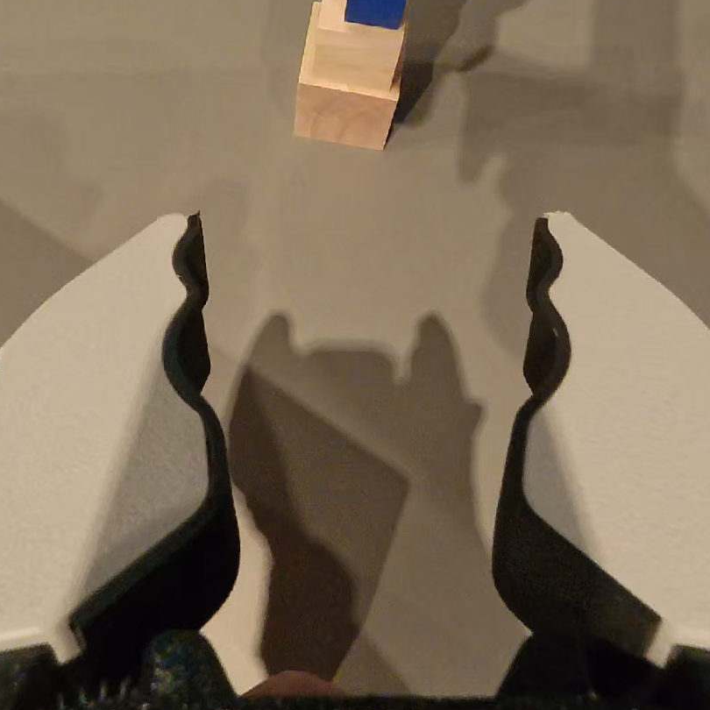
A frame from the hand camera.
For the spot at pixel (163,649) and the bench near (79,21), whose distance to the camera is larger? The bench near (79,21), I'd say.
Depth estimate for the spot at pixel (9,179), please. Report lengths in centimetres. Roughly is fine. Somewhere near 36 cm.
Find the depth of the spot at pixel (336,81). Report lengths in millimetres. It's 335 mm away.
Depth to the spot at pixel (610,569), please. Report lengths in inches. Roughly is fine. Approximately 3 in.
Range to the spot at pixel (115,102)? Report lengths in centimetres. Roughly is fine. Around 37 cm.
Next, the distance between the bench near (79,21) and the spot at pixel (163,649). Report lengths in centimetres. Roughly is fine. Looks like 41 cm.
